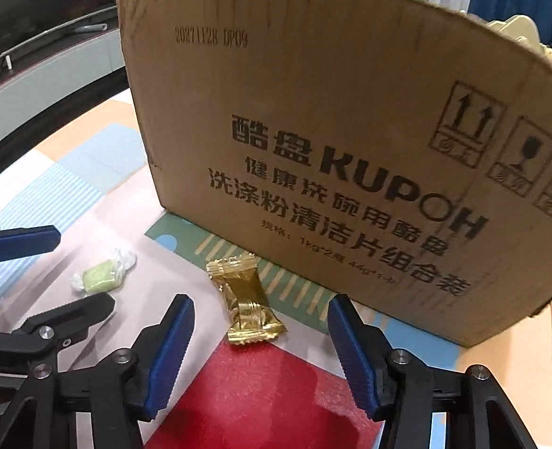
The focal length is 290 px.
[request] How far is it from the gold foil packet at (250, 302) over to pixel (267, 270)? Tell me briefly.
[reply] It's about 3.0 cm.
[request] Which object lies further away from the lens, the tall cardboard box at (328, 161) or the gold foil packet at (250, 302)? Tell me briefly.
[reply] That would be the gold foil packet.
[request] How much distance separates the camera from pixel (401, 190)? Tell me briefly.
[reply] 9.4 cm or so.
